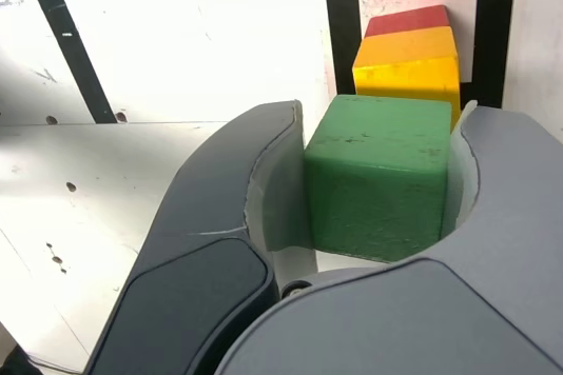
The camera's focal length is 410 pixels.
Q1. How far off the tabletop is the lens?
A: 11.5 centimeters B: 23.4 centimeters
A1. B: 23.4 centimeters

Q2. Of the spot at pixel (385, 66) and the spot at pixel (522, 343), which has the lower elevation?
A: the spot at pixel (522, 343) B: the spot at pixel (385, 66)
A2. B: the spot at pixel (385, 66)

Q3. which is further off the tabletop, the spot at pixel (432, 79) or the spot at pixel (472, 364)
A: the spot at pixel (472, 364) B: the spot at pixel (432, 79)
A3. A: the spot at pixel (472, 364)

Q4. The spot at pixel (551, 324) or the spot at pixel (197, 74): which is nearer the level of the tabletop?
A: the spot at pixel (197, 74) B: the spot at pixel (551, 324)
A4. A: the spot at pixel (197, 74)

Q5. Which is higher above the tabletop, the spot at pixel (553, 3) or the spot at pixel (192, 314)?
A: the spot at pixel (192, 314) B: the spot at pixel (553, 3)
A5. A: the spot at pixel (192, 314)

